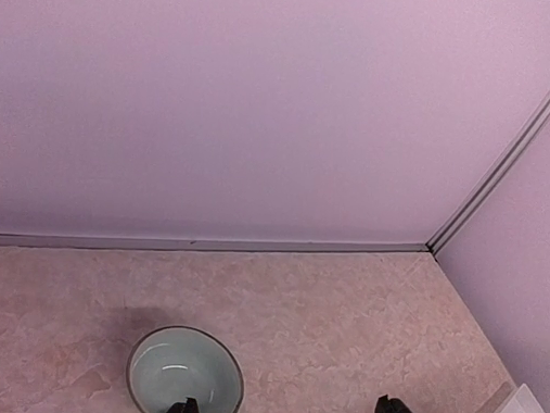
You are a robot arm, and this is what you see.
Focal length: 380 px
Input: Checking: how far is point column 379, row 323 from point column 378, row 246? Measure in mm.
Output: 232 millimeters
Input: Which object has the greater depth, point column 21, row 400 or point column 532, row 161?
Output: point column 532, row 161
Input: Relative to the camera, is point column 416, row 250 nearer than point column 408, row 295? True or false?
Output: false
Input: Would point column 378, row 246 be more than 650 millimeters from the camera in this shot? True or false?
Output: true
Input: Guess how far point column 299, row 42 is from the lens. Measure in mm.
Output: 431 millimeters
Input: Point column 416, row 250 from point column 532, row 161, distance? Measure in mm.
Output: 359 millimeters
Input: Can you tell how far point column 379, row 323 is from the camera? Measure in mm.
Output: 616 millimeters
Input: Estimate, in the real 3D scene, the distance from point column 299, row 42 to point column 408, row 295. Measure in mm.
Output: 521 millimeters
